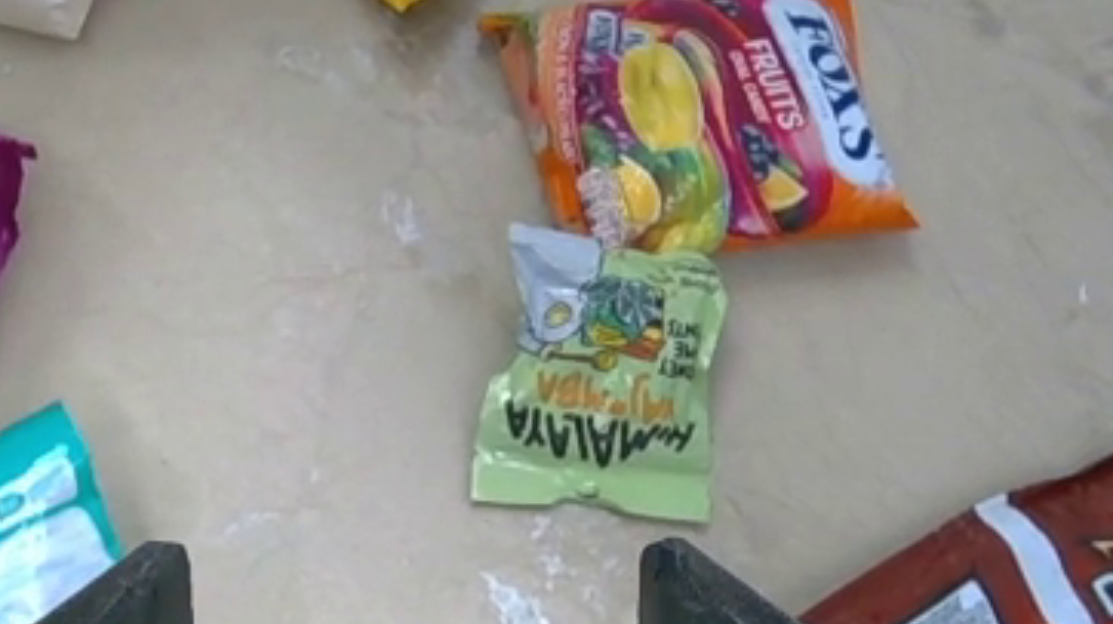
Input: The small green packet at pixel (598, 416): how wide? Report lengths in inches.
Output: Just about 2.9 in.
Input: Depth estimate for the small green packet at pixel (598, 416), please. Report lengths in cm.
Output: It's about 43.8 cm away.
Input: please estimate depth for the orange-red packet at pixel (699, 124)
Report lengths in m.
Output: I'd estimate 0.457 m.
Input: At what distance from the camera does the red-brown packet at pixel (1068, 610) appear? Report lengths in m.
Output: 0.436 m from the camera.
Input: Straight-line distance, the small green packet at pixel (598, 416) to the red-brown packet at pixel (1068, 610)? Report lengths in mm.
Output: Around 185 mm, point to point.
